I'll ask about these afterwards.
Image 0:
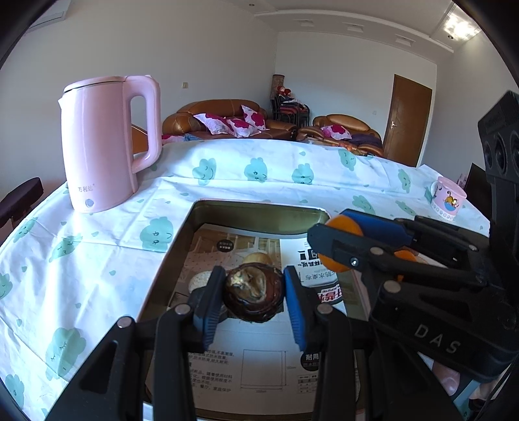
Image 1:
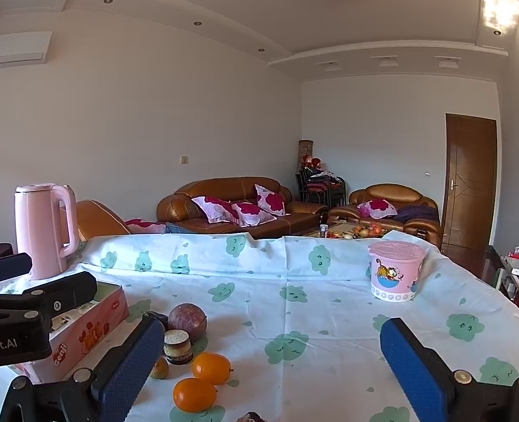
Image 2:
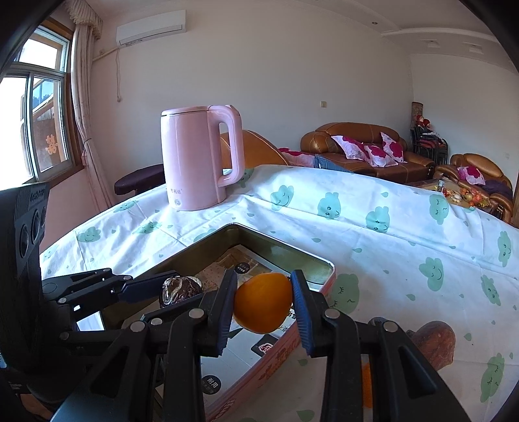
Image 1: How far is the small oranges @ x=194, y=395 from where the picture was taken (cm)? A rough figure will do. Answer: About 18 cm.
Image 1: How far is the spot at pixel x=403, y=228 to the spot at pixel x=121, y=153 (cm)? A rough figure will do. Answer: ~317 cm
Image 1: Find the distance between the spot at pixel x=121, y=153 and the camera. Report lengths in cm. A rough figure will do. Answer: 232 cm or so.
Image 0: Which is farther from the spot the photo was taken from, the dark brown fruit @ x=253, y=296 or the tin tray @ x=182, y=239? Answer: I'd go with the tin tray.
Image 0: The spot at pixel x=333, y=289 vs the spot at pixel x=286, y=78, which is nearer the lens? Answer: The spot at pixel x=333, y=289 is closest.
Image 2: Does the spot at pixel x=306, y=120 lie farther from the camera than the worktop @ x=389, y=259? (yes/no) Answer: Yes.
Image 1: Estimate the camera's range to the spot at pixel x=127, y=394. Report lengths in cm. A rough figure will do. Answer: The spot at pixel x=127, y=394 sits about 7 cm away.
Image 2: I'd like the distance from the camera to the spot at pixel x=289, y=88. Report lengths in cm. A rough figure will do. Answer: It's 202 cm away.
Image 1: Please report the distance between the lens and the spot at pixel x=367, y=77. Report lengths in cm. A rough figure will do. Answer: Approximately 387 cm.
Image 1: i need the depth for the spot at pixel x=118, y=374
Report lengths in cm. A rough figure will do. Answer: Somewhere near 6 cm.
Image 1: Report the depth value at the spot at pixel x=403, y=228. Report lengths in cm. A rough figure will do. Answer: 273 cm.
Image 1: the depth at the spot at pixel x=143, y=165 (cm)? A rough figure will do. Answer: 252 cm or so.
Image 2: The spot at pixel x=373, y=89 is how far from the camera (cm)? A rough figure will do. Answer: I'd estimate 233 cm.
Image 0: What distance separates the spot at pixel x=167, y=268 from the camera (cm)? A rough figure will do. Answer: Its depth is about 14 cm.
